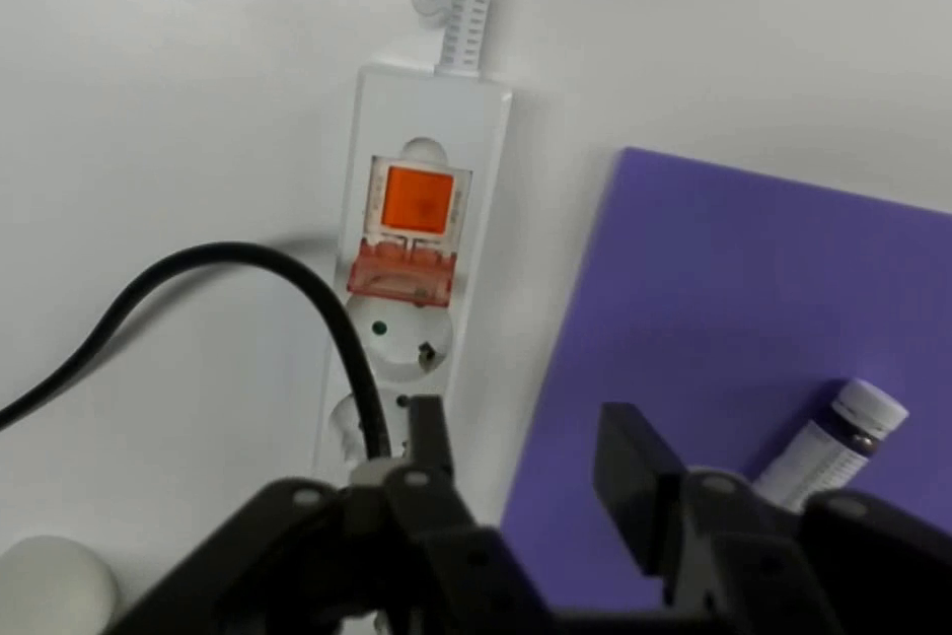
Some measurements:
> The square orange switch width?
0.8 inches
